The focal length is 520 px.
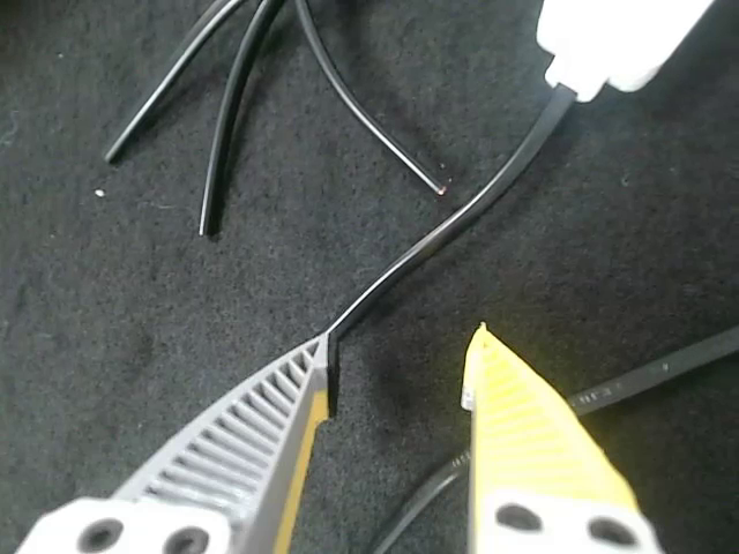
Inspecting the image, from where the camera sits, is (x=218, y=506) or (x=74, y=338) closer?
(x=218, y=506)

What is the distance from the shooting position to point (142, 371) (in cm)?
14.8

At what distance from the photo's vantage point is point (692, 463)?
12.0 cm

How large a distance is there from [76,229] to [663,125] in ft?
0.51

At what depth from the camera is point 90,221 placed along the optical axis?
0.495 ft

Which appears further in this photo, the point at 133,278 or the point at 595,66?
the point at 133,278

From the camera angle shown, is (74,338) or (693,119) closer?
(693,119)

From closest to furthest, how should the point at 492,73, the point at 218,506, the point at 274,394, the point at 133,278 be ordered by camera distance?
the point at 218,506, the point at 274,394, the point at 492,73, the point at 133,278

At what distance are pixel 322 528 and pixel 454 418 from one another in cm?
4.6

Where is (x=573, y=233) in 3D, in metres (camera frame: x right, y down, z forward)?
(0.051, -0.009, 0.125)

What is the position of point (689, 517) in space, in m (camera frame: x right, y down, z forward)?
(0.076, 0.057, 0.120)

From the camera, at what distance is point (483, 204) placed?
0.402 feet

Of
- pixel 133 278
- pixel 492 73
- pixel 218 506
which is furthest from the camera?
pixel 133 278

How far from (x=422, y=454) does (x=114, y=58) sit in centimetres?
13.7

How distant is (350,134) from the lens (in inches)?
5.32

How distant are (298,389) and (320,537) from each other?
0.06 metres

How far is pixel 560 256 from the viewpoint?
125mm

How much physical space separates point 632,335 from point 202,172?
116mm

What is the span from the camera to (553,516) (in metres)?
0.08

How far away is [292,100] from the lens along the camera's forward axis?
0.14 meters

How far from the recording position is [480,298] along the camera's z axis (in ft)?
0.42

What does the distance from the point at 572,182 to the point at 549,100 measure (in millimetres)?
20

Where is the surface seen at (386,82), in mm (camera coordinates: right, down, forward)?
(7, -48, 133)
